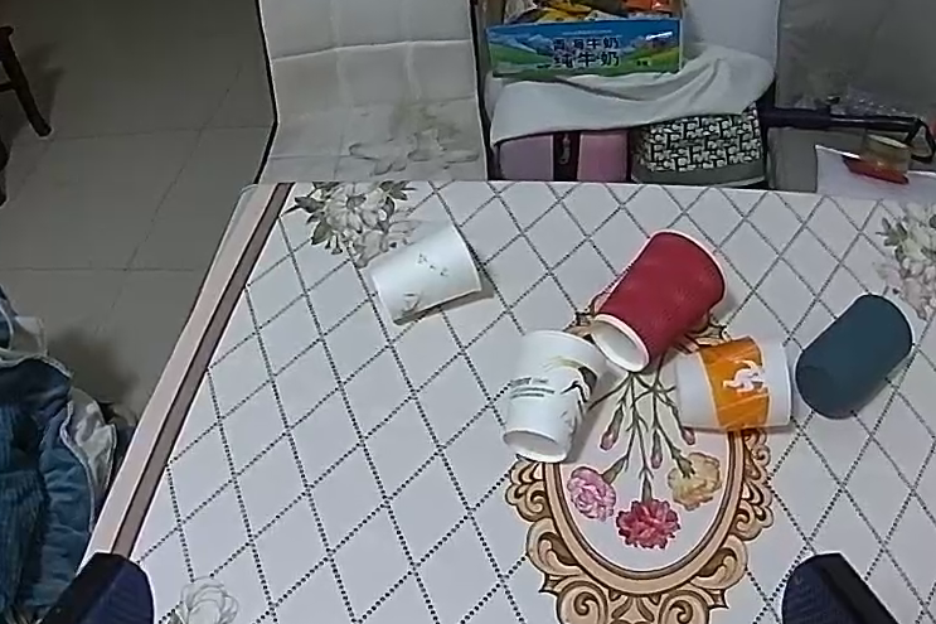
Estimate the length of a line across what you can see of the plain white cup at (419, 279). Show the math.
Physical size ≈ 10.2 cm
Endpoints: (373, 299), (476, 257)
Size in pixels = √((476 - 373)² + (299 - 257)²) = 111 px
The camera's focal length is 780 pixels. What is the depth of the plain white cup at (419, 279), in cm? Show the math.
Distance from the camera = focal length × physical size / size in pixels = 780 × 10.2 / 111 = 71.7 cm
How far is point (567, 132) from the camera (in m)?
1.328
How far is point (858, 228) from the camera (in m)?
0.784
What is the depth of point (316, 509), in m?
0.619
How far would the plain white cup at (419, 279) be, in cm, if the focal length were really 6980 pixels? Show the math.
Distance from the camera = focal length × physical size / size in pixels = 6980 × 10.2 / 111 = 641.4 cm
